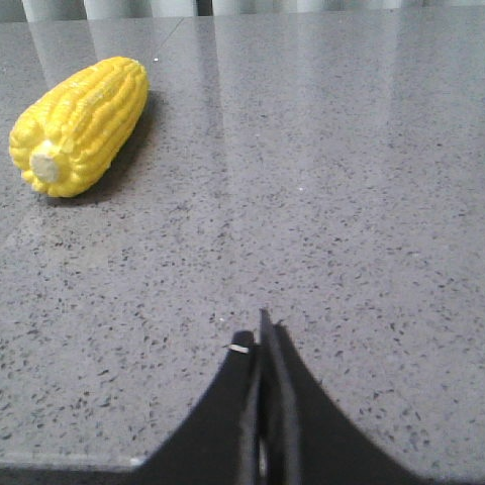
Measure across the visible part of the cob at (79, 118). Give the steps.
Real size ≈ 5.2 cm
Edges: (54, 87), (113, 160)
Apparent size = √((113 - 54)² + (160 - 87)²) = 94 px
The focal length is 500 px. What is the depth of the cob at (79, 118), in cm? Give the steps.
Depth = focal length · real size / apparent size = 500 · 5.2 / 94 = 27.7 cm
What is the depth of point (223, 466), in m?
0.065
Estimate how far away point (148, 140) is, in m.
0.343
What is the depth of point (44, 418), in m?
0.164
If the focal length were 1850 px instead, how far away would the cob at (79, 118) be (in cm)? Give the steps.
Depth = focal length · real size / apparent size = 1850 · 5.2 / 94 = 102.3 cm
